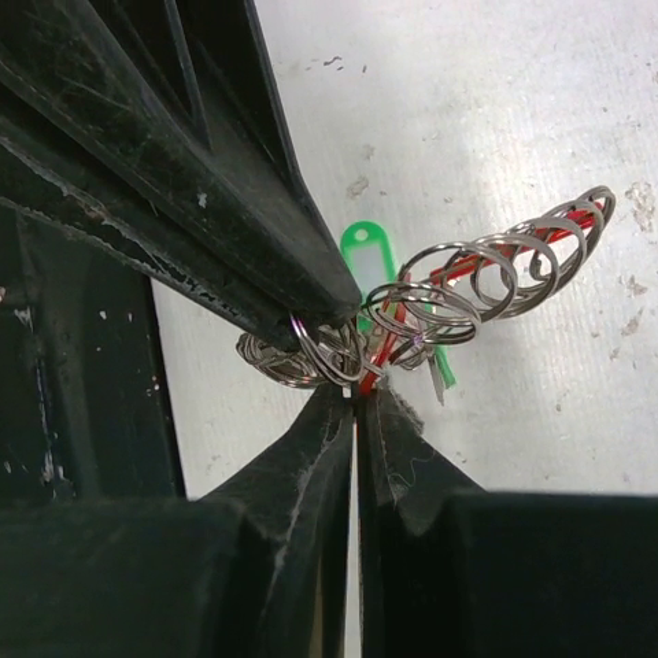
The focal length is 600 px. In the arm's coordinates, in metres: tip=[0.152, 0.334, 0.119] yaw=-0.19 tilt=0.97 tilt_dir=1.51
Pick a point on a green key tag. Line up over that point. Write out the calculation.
Green key tag: at (363, 246)
Where the gripper would land: (405, 390)
Error right in the picture ~ -0.019 m
Error up in the picture ~ 0.065 m
Picture right, in the arm's axes = (cos(yaw), sin(yaw)) = (cos(-0.19), sin(-0.19)) = (0.982, -0.189)
Picture up, in the arm's axes = (-sin(yaw), cos(yaw)) = (0.189, 0.982)
Move = error right * picture right + error up * picture up = -0.019 * (0.982, -0.189) + 0.065 * (0.189, 0.982) = (-0.006, 0.067) m
Goal = tip + move = (0.152, 0.334) + (-0.006, 0.067) = (0.146, 0.401) m
Distance to move = sqrt((-0.006)**2 + 0.067**2) = 0.067 m
Lined up before moving (within 0.02 m)? 0.067 >= 0.02, so no
